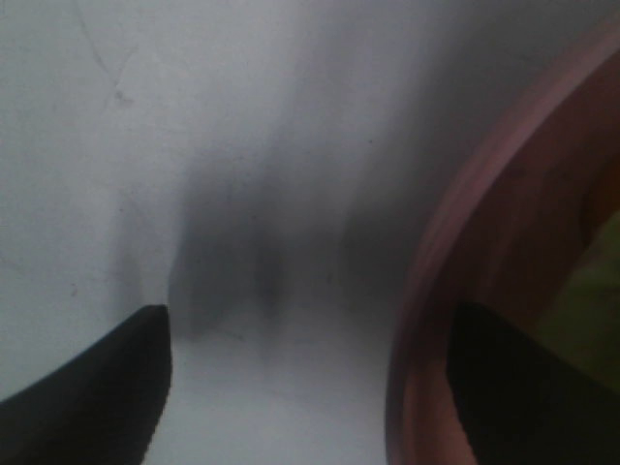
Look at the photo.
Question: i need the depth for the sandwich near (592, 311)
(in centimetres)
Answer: 10.5 centimetres

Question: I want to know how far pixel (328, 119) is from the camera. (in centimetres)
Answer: 11.6 centimetres

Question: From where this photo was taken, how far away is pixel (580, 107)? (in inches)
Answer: 4.1 inches

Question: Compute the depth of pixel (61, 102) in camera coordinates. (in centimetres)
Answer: 11.5 centimetres

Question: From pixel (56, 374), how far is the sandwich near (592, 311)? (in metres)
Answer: 0.107 metres

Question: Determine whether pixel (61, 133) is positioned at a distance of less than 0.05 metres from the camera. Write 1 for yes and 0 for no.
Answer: 0

